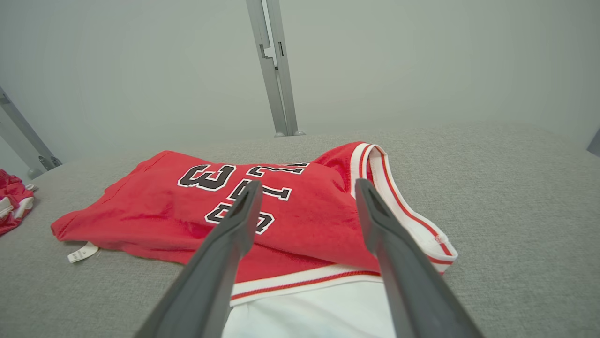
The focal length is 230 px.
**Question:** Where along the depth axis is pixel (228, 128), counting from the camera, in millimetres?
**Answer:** 774 millimetres.

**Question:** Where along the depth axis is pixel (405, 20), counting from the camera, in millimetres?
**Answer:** 556 millimetres.

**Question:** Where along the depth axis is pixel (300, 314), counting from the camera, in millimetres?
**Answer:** 173 millimetres.

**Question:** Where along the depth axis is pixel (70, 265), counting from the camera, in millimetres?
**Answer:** 247 millimetres.

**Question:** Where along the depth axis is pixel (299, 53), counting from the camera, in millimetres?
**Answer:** 625 millimetres.

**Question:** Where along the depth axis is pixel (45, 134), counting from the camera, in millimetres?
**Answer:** 864 millimetres.

